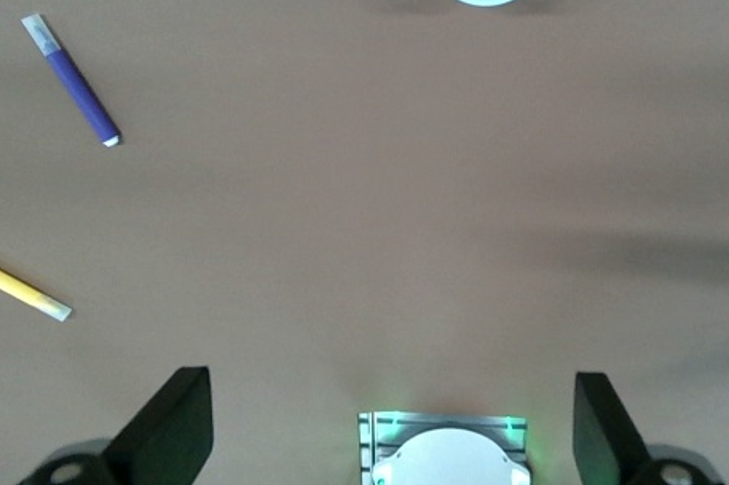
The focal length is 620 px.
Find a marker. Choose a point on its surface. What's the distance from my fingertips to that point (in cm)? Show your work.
Where the fingertips would meet: at (398, 386), depth ≈ 16.4 cm
Marker: at (86, 99), depth ≈ 57.4 cm
Forward = object depth − fingertip depth = 57.4 − 16.4 = 41.0 cm
Right of the fingertips ≈ -31.9 cm
Down from the fingertips ≈ -11.8 cm
Straight-line distance = √(forward² + right² + down²) = √(41.0² + (-31.9)² + (-11.8)²) = 53.3 cm
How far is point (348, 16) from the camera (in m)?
0.55
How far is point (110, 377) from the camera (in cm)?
70.9
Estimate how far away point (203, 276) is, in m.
0.65
